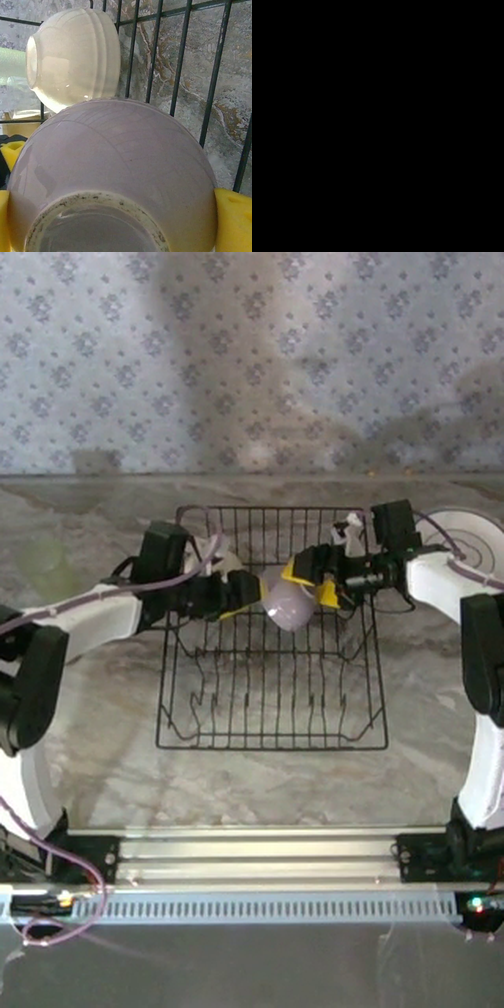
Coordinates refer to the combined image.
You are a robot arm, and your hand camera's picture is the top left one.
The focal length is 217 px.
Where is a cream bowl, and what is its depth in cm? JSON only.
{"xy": [75, 55], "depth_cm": 18.2}
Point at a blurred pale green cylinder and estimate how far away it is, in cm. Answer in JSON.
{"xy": [3, 66], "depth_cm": 41.4}
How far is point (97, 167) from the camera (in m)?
0.079
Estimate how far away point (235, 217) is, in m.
0.073
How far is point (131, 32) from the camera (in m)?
0.216
